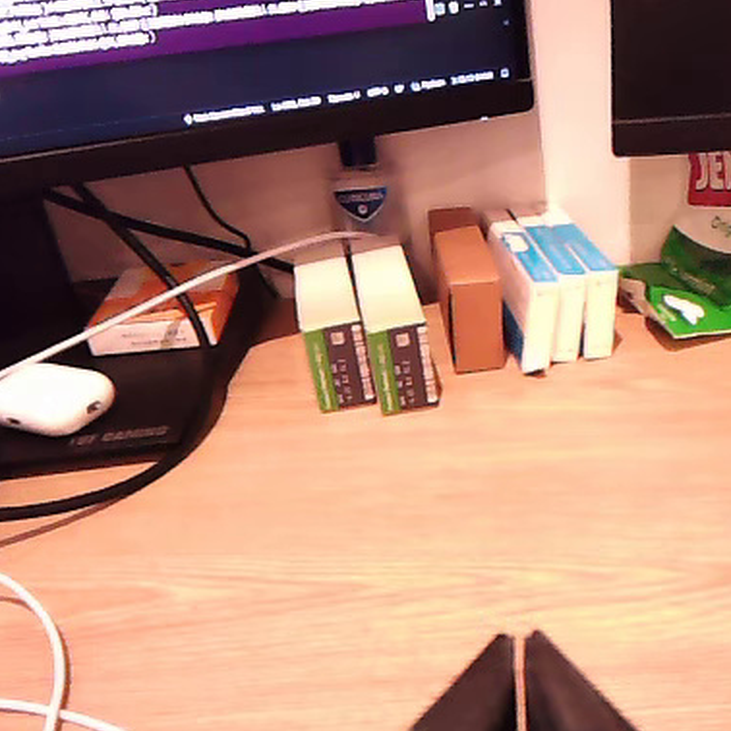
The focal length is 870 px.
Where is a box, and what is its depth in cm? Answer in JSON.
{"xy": [327, 312], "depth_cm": 46.4}
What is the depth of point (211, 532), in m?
0.389
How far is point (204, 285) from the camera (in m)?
0.557
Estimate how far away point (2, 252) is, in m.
0.535
